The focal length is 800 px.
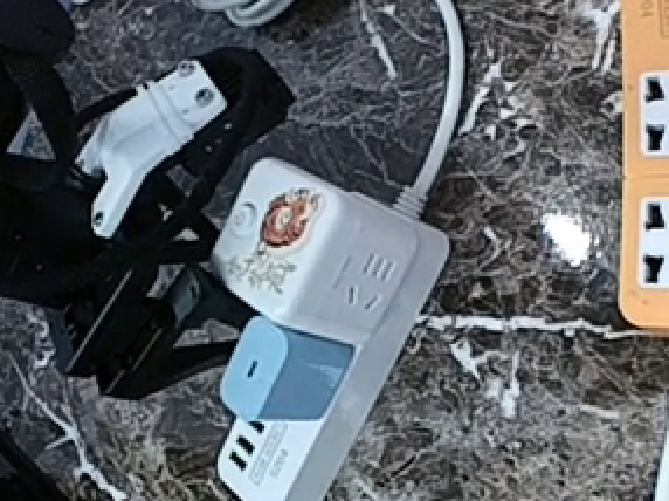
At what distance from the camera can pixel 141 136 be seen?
0.309 meters

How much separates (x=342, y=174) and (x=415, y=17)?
9.1 cm

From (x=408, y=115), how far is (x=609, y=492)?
0.203 metres

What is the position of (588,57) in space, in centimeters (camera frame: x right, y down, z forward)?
(11.3, -8.8, 34.1)

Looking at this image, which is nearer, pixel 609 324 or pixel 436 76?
pixel 609 324

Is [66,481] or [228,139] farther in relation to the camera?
[66,481]

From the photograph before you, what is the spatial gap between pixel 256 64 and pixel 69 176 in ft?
0.284

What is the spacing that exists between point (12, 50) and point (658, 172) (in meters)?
0.226

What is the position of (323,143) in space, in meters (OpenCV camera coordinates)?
(-0.005, -0.057, 0.430)

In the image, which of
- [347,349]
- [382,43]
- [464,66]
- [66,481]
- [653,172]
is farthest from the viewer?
[66,481]

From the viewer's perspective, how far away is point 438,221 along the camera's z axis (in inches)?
14.76

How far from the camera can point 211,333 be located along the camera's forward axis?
1.490 ft

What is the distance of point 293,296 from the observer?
0.300 m

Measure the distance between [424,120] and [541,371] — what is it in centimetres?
13.7

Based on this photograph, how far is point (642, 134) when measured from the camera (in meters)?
0.289

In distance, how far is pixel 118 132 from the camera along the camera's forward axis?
311mm

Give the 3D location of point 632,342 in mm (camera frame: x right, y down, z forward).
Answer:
(120, 34, 306)

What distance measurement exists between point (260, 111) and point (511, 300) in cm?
13.3

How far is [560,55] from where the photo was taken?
1.149ft

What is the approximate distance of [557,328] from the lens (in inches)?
12.90

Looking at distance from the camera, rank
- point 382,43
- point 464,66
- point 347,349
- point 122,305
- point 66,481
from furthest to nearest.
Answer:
point 66,481 → point 382,43 → point 464,66 → point 347,349 → point 122,305

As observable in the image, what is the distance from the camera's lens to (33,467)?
1.825 ft
